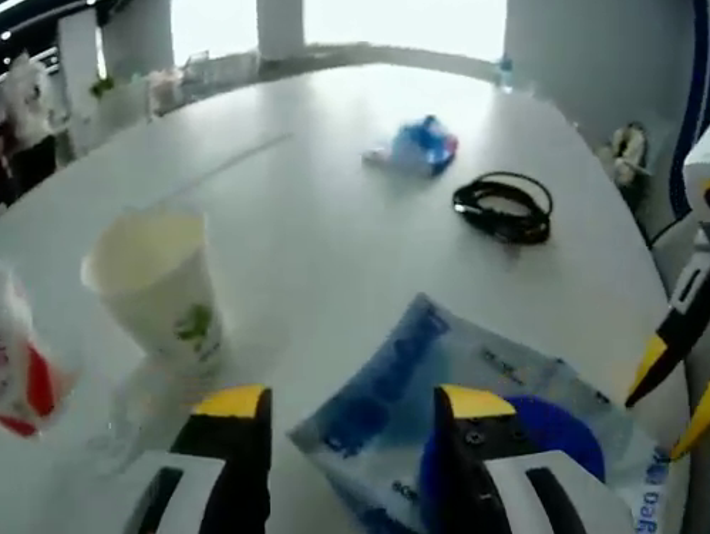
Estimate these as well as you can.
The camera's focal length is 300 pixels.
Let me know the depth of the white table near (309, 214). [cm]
27.0 centimeters

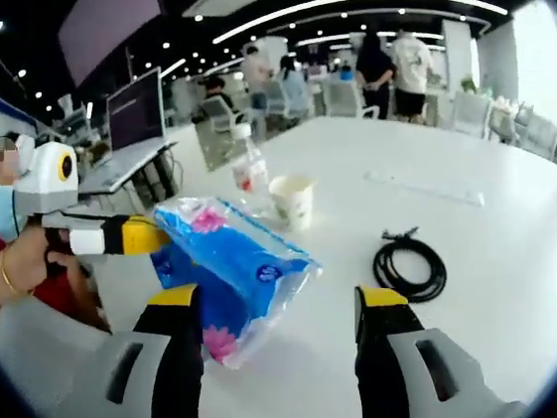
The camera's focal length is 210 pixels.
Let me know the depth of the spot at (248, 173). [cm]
34.6 centimeters

